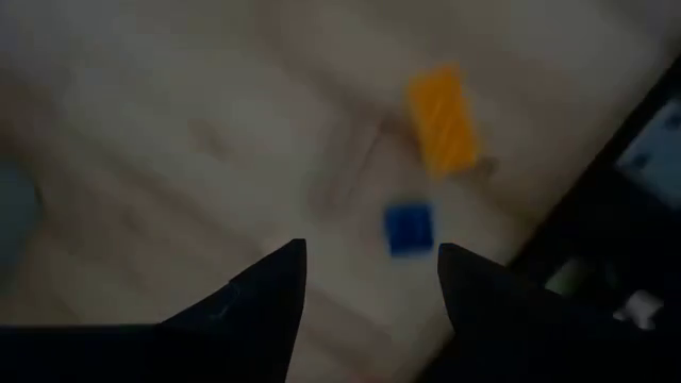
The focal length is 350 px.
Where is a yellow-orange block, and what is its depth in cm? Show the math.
Location: (448, 142)
Endpoints: (428, 72), (455, 172)
Size in pixels = √((455 − 428)² + (172 − 72)²) = 104 px
Real size ≈ 6.8 cm
Depth = focal length × real size / size in pixels = 350 × 6.8 / 104 = 22.9 cm
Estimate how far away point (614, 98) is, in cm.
23.6
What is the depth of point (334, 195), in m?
0.26
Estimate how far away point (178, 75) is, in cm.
25.1
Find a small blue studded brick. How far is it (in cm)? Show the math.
Location: (408, 221)
Endpoints: (406, 205), (411, 255)
Size in pixels = √((411 − 406)² + (255 − 205)²) = 50 px
Real size ≈ 3.6 cm
Depth = focal length × real size / size in pixels = 350 × 3.6 / 50 = 25.2 cm
